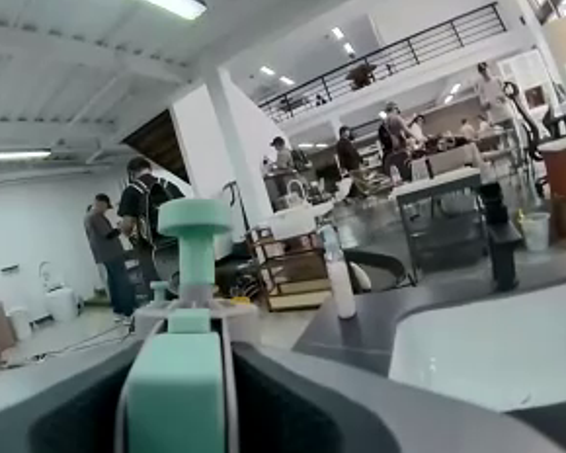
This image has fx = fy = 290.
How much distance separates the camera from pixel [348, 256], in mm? 1679 millimetres.
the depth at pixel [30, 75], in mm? 1946 millimetres.
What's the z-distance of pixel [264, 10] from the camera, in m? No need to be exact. 2.65 metres.
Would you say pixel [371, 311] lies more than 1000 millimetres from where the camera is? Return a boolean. False
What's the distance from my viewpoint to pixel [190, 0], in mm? 1706 millimetres.
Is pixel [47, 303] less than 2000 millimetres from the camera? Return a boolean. False
